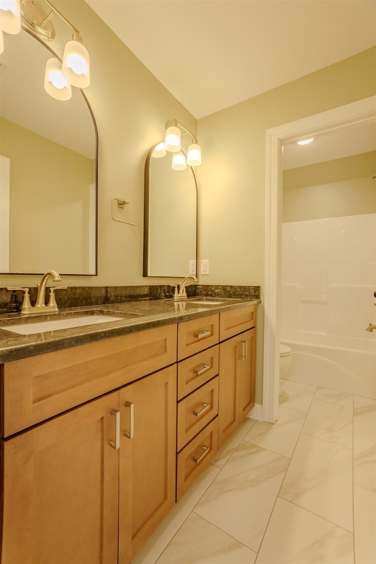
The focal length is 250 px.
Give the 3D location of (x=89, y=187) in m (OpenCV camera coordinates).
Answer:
(-0.51, -0.48, 1.28)

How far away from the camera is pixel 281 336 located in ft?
10.1

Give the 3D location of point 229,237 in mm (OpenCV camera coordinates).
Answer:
(331, -354, 2004)

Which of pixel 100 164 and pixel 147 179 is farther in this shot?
pixel 147 179

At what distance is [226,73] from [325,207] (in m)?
1.91

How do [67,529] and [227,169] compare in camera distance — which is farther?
[227,169]

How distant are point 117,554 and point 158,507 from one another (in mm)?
197

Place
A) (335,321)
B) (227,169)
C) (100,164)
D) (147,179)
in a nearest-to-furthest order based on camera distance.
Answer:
(100,164) < (147,179) < (227,169) < (335,321)

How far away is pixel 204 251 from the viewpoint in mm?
2131

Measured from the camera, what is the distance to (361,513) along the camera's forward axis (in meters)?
1.08

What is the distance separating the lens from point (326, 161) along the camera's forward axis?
9.60 feet

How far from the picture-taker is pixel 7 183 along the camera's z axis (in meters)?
0.98

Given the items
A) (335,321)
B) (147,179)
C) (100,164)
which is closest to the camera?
(100,164)

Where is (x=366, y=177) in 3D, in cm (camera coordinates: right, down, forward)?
(193, -114, 272)

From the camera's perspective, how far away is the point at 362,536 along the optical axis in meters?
0.98

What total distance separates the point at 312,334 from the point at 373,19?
103 inches

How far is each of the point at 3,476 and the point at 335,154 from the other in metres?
3.52

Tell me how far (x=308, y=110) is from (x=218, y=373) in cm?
180

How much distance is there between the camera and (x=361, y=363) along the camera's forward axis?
223 cm

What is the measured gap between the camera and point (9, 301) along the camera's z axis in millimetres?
985

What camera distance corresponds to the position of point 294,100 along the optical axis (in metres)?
1.74

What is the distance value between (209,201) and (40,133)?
51.4 inches

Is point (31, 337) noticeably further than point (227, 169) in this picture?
No
